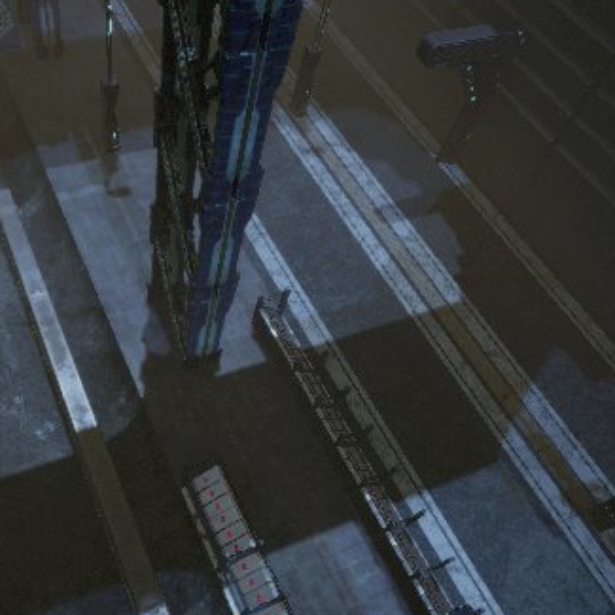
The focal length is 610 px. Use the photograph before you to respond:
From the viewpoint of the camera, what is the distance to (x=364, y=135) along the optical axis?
82.7 ft

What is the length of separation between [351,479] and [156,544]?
5.22m

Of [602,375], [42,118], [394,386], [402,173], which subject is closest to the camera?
[394,386]

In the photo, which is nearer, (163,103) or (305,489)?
(163,103)

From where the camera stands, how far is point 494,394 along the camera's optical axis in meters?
18.8

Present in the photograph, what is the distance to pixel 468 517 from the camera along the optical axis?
52.7 feet

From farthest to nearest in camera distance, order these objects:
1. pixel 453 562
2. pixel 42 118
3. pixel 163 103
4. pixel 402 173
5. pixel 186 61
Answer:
pixel 402 173 → pixel 42 118 → pixel 453 562 → pixel 163 103 → pixel 186 61

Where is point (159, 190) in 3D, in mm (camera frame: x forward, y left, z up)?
(14704, 3615, 2757)

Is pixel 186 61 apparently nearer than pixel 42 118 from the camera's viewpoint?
Yes

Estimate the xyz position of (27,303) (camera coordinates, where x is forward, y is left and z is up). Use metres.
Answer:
(17.82, 8.71, 0.14)

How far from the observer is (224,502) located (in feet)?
45.6

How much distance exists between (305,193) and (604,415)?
38.4 ft

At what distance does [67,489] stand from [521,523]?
1193 cm

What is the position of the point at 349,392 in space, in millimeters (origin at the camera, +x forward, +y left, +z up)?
(16320, -1009, -2324)

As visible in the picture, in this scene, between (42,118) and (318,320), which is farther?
(42,118)

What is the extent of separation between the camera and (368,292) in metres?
20.2

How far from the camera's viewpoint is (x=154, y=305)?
701 inches

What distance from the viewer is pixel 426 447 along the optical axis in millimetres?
17072

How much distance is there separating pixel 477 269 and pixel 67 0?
20.3m

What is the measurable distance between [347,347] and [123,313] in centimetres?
671

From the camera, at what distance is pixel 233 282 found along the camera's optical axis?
14462 mm

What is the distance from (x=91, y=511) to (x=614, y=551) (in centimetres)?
1353

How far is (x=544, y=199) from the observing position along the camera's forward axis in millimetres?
22589
